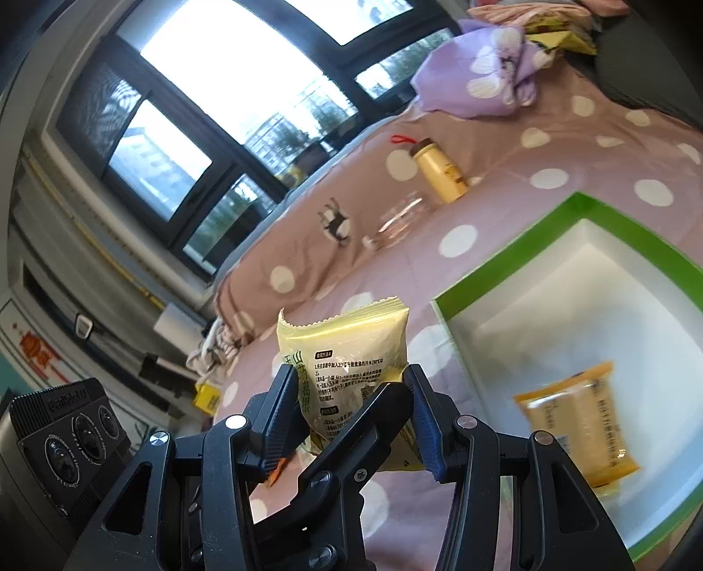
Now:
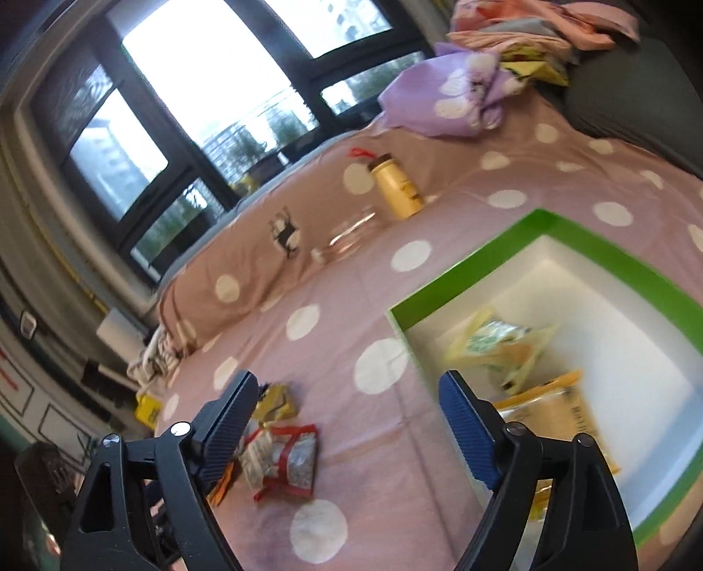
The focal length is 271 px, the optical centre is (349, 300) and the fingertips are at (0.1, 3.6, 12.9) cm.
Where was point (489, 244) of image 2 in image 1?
[528, 231]
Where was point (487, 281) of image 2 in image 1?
[531, 267]
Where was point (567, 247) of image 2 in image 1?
[607, 231]
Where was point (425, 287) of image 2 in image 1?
[468, 276]
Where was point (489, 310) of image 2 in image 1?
[533, 296]
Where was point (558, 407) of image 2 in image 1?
[585, 400]
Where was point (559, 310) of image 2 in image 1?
[600, 297]
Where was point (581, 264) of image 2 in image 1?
[621, 250]
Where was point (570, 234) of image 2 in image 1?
[608, 218]
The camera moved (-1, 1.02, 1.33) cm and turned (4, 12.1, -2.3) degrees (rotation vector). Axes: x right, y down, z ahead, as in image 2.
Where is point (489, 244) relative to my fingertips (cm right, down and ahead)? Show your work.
In image 1: (528, 231)
Lens distortion: too large to triangulate
Depth by eye ≈ 23.3 cm
Right of the camera ≈ 13.5 cm
Down from the camera ≈ -5.4 cm
From the fingertips = (right, down, depth) - fingertips = (13.5, -5.4, 23.3) - (0.1, 3.6, 12.9) = (13.4, -9.0, 10.4) cm
Between the fingers? no
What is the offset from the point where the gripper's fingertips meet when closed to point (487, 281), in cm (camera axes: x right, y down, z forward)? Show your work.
In image 1: (531, 267)
Lens distortion: too large to triangulate
Depth by eye ≈ 25.4 cm
Right of the camera ≈ 14.2 cm
Down from the camera ≈ -1.9 cm
From the fingertips = (right, down, depth) - fingertips = (14.2, -1.9, 25.4) - (0.1, 3.6, 12.9) = (14.1, -5.5, 12.5) cm
Between the fingers? no
